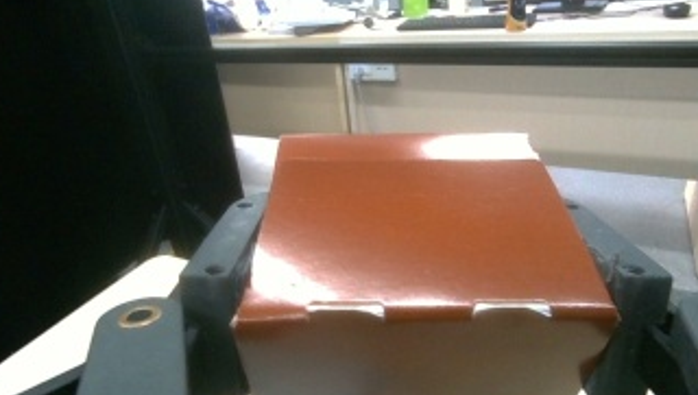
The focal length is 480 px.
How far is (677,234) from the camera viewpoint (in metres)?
1.610

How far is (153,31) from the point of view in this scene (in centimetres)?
130.3

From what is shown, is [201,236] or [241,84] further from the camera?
[241,84]

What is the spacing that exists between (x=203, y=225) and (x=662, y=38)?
1297 millimetres

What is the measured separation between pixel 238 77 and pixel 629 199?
157.7cm

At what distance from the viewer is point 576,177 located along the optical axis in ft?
6.639

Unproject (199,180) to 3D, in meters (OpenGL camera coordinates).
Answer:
(-0.468, 0.055, -1.498)

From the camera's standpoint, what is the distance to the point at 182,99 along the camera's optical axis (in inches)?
53.87

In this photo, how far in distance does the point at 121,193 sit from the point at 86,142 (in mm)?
183

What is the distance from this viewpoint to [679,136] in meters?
1.248

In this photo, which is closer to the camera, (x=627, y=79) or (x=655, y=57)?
(x=655, y=57)

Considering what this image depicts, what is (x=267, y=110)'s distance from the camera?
1802mm

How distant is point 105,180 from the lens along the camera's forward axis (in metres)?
1.397

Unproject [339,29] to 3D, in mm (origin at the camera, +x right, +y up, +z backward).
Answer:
(-33, 583, -1639)

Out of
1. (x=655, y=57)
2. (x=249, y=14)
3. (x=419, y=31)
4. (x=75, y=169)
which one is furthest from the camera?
(x=249, y=14)

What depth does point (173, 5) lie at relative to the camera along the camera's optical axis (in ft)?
4.093

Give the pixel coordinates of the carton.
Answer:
(422, 247)

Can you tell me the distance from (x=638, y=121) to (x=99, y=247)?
62.05 inches
